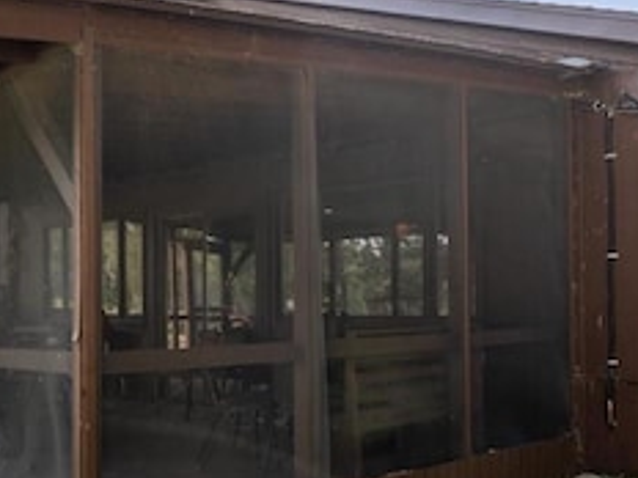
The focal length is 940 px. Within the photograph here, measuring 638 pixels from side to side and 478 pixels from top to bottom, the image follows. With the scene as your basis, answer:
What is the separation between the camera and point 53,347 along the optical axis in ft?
12.1

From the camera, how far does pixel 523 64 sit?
5.17 metres

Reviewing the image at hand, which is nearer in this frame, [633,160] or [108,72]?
[108,72]

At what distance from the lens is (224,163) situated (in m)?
5.94

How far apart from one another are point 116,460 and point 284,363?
0.93 m

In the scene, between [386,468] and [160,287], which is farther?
[160,287]

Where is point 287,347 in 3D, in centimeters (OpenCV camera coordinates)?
(-14, 48, 411)

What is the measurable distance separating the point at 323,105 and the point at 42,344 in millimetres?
1655

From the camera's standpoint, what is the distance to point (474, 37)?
20.5 ft

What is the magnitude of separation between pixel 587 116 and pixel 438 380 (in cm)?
194

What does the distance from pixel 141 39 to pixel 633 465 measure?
3623mm

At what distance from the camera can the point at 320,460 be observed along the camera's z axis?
4.06 metres

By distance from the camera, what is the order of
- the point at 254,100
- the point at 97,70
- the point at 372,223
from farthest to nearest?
the point at 372,223 > the point at 254,100 > the point at 97,70

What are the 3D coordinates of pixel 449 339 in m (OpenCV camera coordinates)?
(0.67, 0.52, 4.80)

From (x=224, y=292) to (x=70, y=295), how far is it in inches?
129

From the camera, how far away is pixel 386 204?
205 inches

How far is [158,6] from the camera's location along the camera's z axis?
3.55 metres

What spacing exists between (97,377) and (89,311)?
9.6 inches

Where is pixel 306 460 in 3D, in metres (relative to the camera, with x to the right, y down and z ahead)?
(-0.05, 0.96, 4.02)

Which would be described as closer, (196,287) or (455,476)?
(455,476)

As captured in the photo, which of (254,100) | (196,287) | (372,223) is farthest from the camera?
(196,287)

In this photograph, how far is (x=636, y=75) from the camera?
543 cm

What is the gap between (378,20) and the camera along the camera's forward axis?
264 inches
